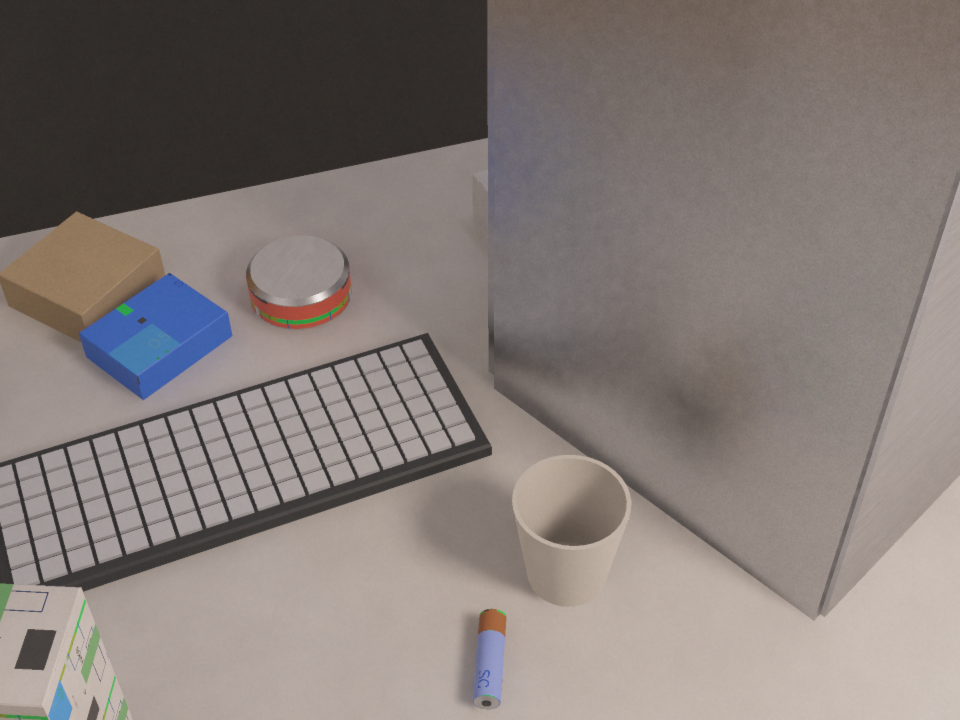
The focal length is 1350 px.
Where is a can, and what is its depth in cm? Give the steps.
Pixel: (299, 282)
Edge pixels: (248, 287), (350, 277)
Size in the image = √((350 - 248)² + (287 - 277)²) = 102 px
True size ≈ 8.3 cm
Distance from the camera = focal length · true size / size in the image = 1350 · 8.3 / 102 = 109.9 cm
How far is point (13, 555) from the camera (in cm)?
93.5
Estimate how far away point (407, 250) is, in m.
1.18
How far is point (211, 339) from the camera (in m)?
1.08
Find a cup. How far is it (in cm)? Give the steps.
Pixel: (570, 517)
Edge pixels: (537, 594), (588, 457)
Size in the image = √((588 - 537)² + (594 - 457)²) = 146 px
True size ≈ 10.0 cm
Distance from the camera = focal length · true size / size in the image = 1350 · 10.0 / 146 = 92.5 cm
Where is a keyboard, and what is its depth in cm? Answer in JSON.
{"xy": [232, 466], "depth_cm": 98.8}
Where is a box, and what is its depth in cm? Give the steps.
Pixel: (79, 274)
Edge pixels: (29, 315), (129, 236)
Size in the image = √((129 - 29)² + (315 - 236)²) = 127 px
True size ≈ 10.4 cm
Distance from the camera = focal length · true size / size in the image = 1350 · 10.4 / 127 = 110.6 cm
